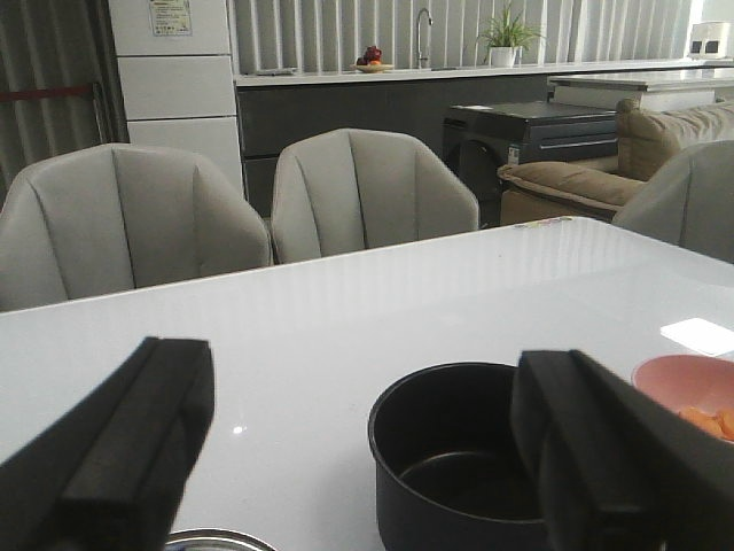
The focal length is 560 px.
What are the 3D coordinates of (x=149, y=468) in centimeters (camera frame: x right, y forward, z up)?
(-2.9, 7.6, -2.9)

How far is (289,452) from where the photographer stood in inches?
19.54

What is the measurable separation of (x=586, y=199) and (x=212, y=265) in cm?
115.3

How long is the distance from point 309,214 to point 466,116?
136.8cm

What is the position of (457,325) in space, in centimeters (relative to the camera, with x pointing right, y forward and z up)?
(11.4, 72.2, -9.7)

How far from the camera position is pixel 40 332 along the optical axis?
28.53 inches

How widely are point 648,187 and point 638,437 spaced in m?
1.157

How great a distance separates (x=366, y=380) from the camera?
1.980 ft

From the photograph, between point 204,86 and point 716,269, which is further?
point 204,86

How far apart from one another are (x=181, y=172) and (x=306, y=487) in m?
0.816

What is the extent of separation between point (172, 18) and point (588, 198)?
2.243m

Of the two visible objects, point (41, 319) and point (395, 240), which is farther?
point (395, 240)

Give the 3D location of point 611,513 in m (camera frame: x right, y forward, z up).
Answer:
(0.031, 0.072, -0.034)

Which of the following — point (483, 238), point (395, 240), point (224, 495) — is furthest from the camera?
point (395, 240)

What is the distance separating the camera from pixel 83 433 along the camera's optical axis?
0.079 metres

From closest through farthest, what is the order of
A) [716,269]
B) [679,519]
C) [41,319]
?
[679,519] → [41,319] → [716,269]

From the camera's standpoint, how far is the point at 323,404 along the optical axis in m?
0.564

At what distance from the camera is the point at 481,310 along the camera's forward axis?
2.489 ft

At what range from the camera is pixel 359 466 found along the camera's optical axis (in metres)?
0.477

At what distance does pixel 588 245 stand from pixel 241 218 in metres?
0.648

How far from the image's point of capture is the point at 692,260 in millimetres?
920

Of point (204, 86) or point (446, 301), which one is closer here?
point (446, 301)

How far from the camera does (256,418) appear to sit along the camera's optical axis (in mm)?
545
